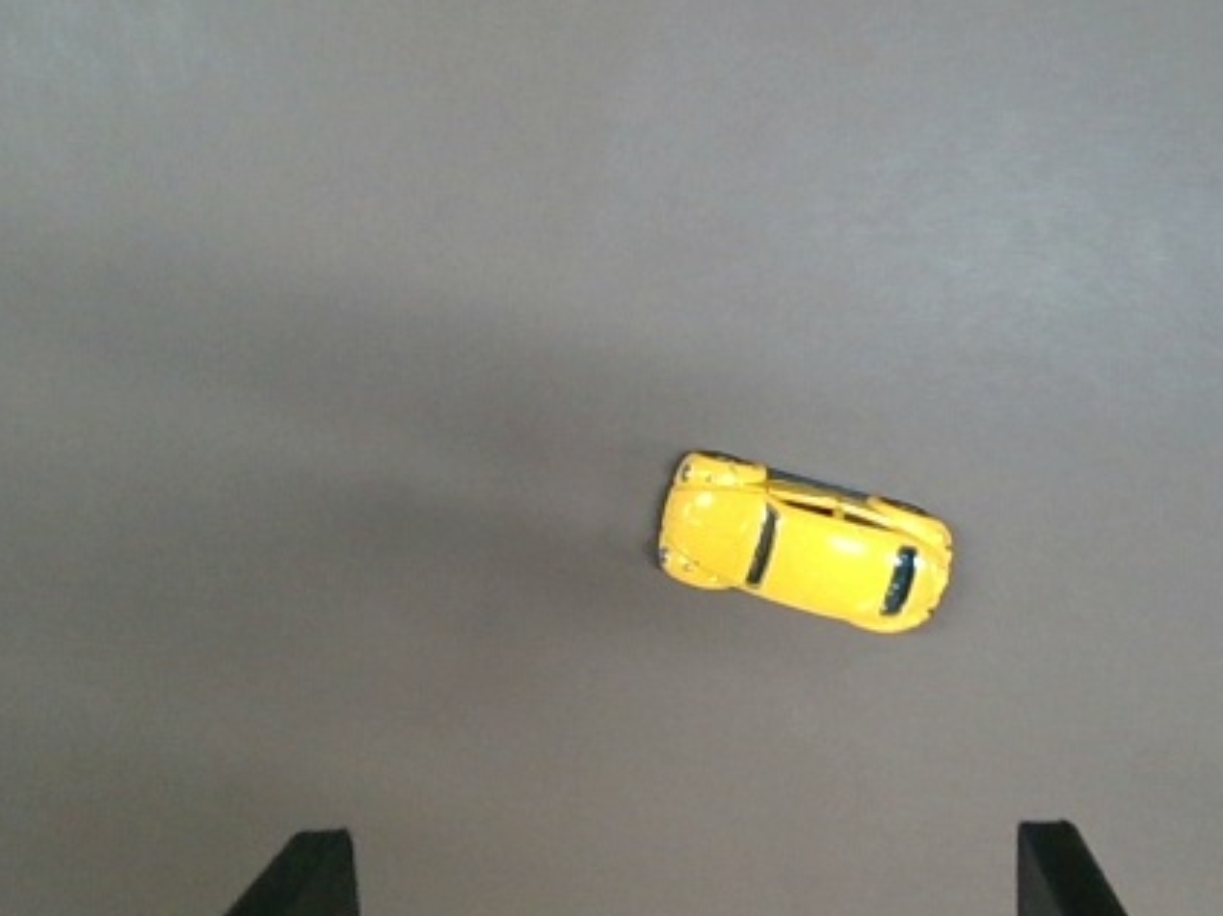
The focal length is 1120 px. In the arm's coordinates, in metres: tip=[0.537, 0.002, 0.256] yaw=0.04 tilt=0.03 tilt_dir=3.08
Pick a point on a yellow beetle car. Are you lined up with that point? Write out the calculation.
Yellow beetle car: pixel (793, 541)
Going straight down, the gripper lands at: (744, 538)
Error right in the image ≈ 0.017 m
Error up in the image ≈ -0.001 m
Image right, in the arm's axes = (cos(yaw), sin(yaw)) = (cos(0.04), sin(0.04)) = (0.999, 0.040)
Image up, in the arm's axes = (-sin(yaw), cos(yaw)) = (-0.040, 0.999)
Move = error right × image right + error up × image up = 0.017 × (0.999, 0.040) + (-0.001) × (-0.040, 0.999) = (0.017, 0.000) m
New position = tip + move = (0.537, 0.002) + (0.017, 0.000) = (0.554, 0.002) m
Distance to move = √(0.017² + 0.000²) = 0.017 m
Lined up (within 0.02 m)? 0.017 < 0.02, so yes
